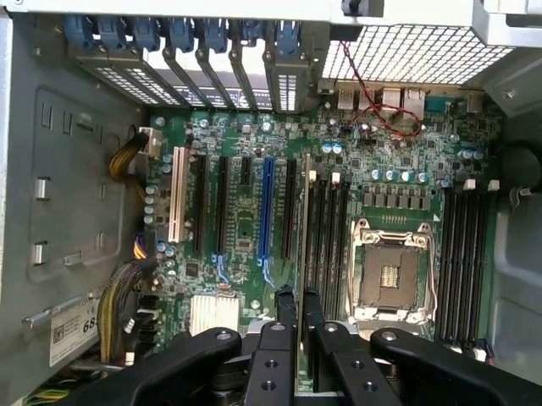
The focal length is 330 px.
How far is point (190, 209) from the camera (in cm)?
31.2
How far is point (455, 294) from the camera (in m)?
0.297
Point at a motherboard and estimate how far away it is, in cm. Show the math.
Location: (246, 186)
Endpoints: (145, 228), (494, 220)
Size in the image = sqrt((494 - 145)^2 + (228 - 220)^2) = 349 px
Actual size ≈ 32.0 cm
Depth = focal length * actual size / size in the image = 330 * 32.0 / 349 = 30.3 cm
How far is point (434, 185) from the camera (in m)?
0.299
